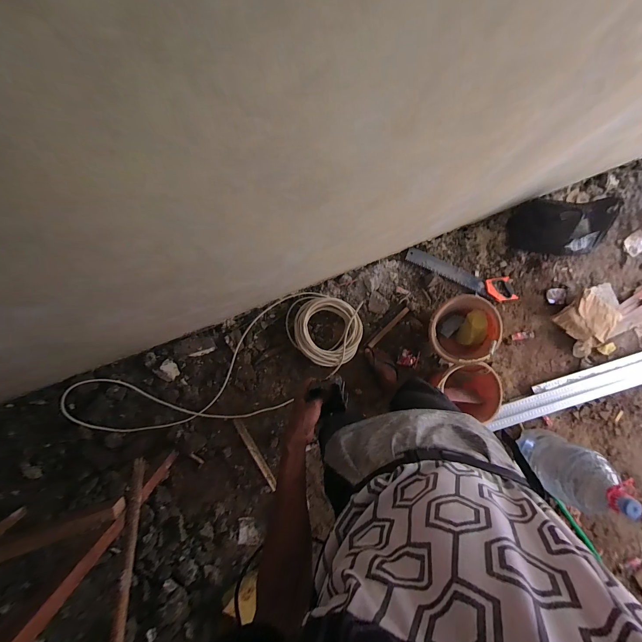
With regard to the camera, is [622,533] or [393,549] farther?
[622,533]

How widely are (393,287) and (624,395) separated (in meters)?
1.256

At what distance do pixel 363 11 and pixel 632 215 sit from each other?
80.80 inches

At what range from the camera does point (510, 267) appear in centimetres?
144.5

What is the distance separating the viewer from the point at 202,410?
1.306 m

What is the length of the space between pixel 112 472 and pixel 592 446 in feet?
7.022

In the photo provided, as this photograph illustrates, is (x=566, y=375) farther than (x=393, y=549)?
Yes

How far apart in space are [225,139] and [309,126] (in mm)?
100

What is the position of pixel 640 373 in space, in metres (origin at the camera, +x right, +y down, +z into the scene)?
(1.559, 0.258, 1.419)

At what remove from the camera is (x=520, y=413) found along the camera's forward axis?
4.533 feet

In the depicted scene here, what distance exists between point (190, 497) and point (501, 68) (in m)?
1.546

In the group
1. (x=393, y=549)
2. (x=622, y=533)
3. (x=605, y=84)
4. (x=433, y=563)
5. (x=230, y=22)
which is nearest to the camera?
(x=230, y=22)

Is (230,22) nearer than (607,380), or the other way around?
(230,22)

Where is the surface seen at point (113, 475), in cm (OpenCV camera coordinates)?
(-81.3, 60.7, 121.0)

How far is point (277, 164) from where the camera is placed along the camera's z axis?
40.2 cm

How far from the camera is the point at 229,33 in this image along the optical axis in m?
0.225

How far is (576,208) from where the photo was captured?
1192 millimetres

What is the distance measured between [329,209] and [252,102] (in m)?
0.316

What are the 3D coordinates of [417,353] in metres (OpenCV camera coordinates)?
(0.452, 0.153, 1.386)

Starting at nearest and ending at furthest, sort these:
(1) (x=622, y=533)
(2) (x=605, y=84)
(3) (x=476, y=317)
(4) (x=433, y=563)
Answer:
1. (4) (x=433, y=563)
2. (2) (x=605, y=84)
3. (3) (x=476, y=317)
4. (1) (x=622, y=533)

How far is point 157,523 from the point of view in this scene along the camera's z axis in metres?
1.195

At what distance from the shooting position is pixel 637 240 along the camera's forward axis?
59.04 inches

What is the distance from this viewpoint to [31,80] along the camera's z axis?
216mm
